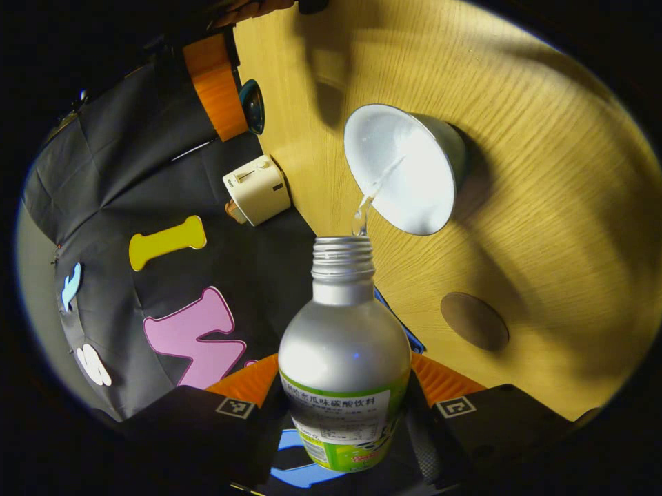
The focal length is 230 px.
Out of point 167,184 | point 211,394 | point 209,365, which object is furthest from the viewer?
point 167,184

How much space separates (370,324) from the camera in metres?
0.077

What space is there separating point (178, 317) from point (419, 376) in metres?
0.562

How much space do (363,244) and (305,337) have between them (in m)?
0.048

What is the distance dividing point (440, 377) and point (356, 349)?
0.177 ft

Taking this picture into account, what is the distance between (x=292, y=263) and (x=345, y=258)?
512 mm

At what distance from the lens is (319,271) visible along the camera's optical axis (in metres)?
0.086

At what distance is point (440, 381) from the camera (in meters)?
0.076

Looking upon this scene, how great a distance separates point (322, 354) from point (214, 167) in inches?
28.47

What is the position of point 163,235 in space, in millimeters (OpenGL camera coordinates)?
(-520, 48, -535)

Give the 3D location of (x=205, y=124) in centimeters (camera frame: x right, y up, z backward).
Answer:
(-43.9, 48.0, -54.9)

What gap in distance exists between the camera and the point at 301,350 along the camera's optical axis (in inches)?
2.96

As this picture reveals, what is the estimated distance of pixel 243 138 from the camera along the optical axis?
61.8 cm

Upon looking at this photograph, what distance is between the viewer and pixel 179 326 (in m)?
0.417

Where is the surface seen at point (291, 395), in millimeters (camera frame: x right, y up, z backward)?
(-19, -73, -76)

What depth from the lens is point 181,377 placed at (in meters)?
0.351

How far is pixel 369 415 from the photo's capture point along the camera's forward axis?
0.064 m

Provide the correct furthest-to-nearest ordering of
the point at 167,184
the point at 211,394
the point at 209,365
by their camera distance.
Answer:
the point at 167,184 → the point at 209,365 → the point at 211,394

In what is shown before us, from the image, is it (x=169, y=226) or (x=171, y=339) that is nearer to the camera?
(x=171, y=339)

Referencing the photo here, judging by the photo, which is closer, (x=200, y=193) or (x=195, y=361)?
(x=195, y=361)

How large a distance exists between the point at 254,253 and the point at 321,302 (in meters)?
0.544

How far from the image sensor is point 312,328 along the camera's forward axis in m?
0.078

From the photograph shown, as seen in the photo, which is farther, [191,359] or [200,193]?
[200,193]
